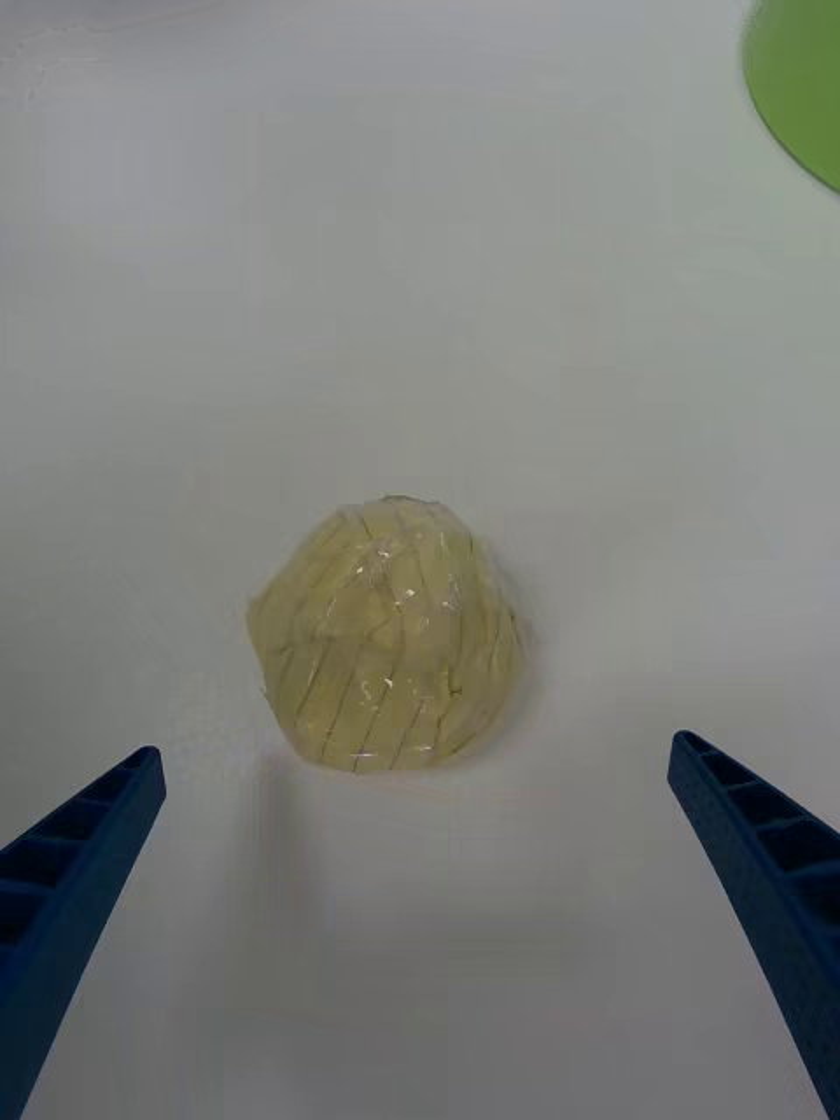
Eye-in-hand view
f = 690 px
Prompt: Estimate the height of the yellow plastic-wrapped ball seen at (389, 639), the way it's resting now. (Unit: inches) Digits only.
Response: 2.5

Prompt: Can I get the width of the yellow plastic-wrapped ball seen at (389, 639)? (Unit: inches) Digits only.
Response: 2.3

